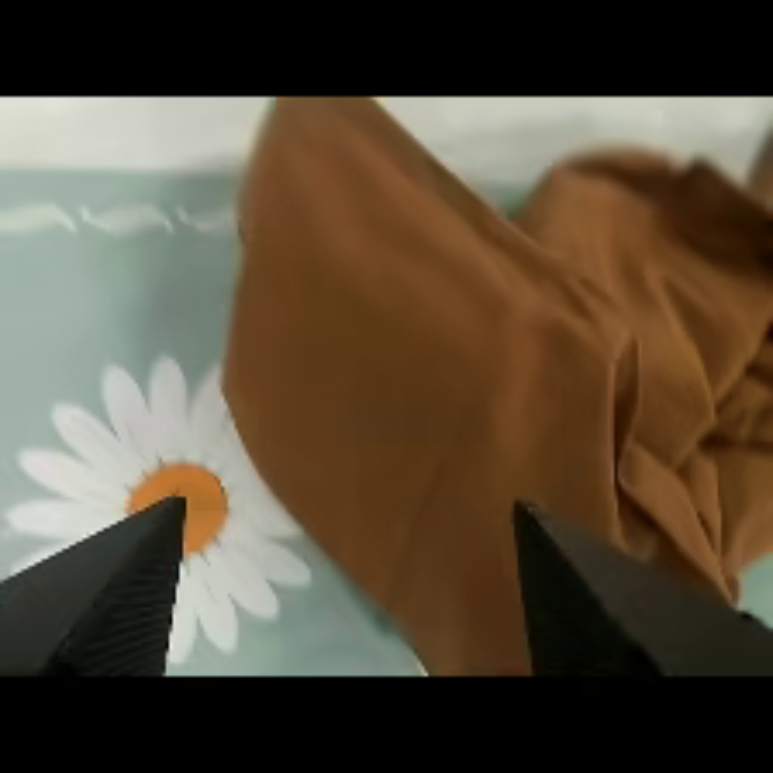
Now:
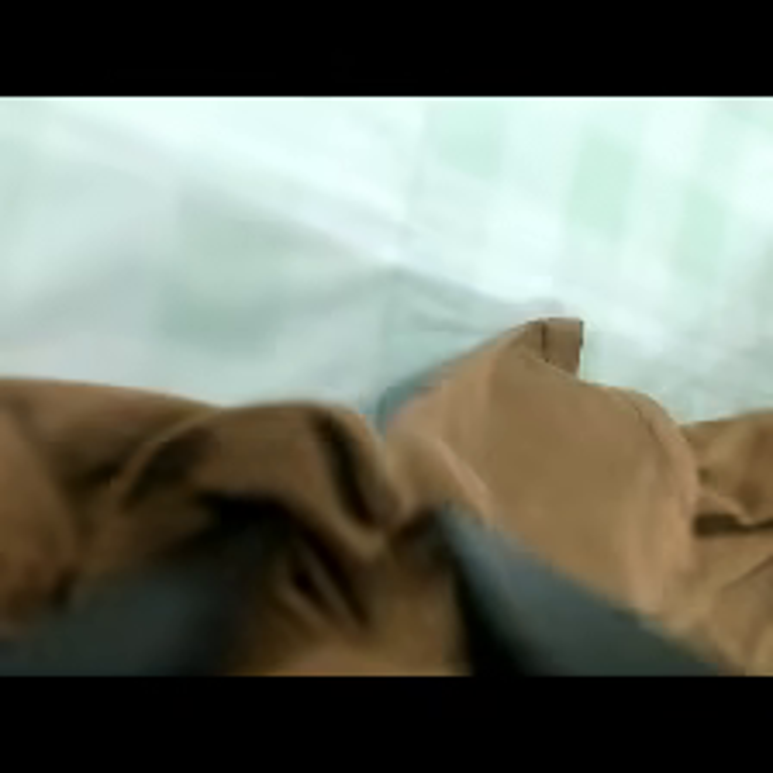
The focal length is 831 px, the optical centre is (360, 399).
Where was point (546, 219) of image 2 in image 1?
out of view
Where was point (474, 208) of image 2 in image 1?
out of view
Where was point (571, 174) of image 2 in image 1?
out of view
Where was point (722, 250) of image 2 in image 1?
out of view
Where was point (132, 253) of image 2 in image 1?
out of view
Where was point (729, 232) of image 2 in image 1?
out of view
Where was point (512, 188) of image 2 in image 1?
out of view
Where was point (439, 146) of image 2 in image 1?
out of view
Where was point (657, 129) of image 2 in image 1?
out of view
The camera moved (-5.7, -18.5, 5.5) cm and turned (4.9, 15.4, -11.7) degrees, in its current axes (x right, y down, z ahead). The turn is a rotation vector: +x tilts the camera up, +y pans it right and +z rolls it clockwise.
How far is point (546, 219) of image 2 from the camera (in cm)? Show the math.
Same point in image 1: out of view, so can't triangulate
Estimated depth: about 31.0 cm
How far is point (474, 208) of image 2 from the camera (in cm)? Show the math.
Same point in image 1: out of view, so can't triangulate
Estimated depth: about 28.8 cm
